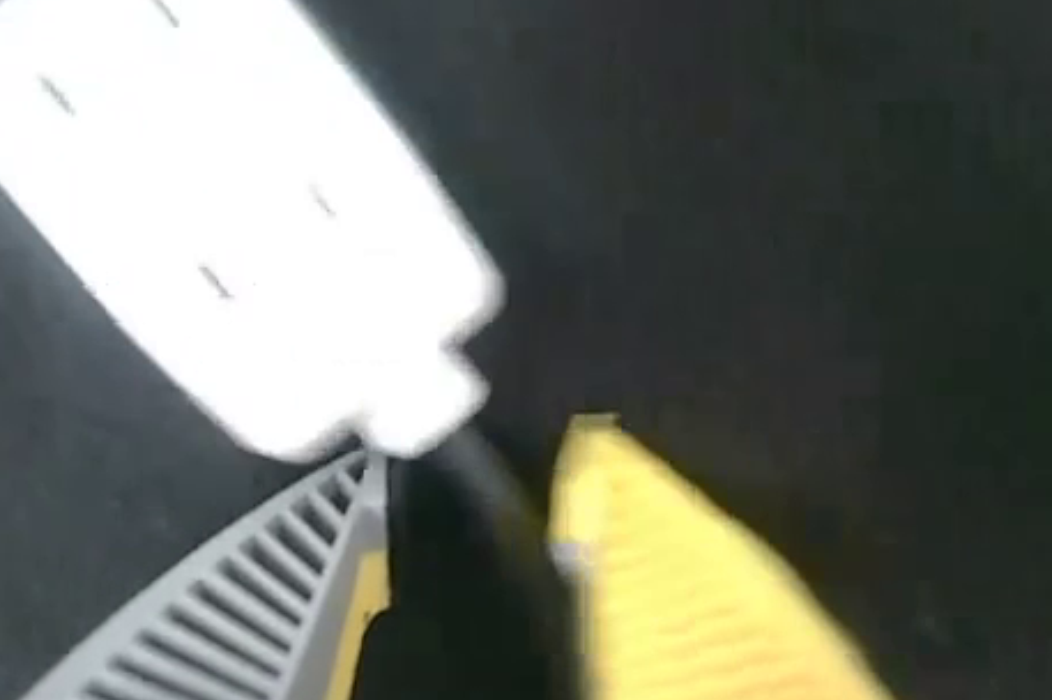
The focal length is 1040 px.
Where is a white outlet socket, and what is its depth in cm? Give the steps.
Pixel: (212, 176)
Opposite edges: (106, 312), (367, 93)
Size in the image = √((367 - 106)² + (312 - 93)²) = 341 px
Physical size ≈ 2.8 cm
Depth = focal length · physical size / size in the image = 1040 · 2.8 / 341 = 8.5 cm
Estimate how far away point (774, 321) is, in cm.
10.1
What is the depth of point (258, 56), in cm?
8.4
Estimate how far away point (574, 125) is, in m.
0.096
